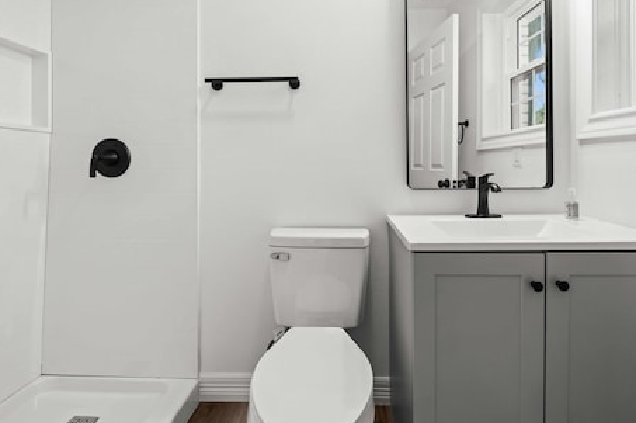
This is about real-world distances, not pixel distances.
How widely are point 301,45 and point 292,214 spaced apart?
2.34 feet

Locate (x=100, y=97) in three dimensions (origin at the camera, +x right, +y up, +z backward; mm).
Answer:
(-923, 484, -2060)

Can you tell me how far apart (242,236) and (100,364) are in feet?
2.68

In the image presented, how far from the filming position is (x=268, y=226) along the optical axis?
2062mm

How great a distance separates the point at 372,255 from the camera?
206 centimetres

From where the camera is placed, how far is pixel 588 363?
4.41 feet

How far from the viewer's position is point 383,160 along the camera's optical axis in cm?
204

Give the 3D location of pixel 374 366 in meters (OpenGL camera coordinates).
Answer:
(0.24, -0.66, -2.09)

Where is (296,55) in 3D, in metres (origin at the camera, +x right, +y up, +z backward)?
(-0.09, 0.66, -2.03)

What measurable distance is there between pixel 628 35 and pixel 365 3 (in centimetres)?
99

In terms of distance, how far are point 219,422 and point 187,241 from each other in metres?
0.74

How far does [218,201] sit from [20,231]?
78 centimetres

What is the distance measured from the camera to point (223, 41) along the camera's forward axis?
2031 millimetres

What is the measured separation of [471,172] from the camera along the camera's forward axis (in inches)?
77.0

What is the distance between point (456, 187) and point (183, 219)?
1.16 m

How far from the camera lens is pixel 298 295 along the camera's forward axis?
1832mm

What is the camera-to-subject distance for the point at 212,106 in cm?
204

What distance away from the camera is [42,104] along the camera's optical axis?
204cm
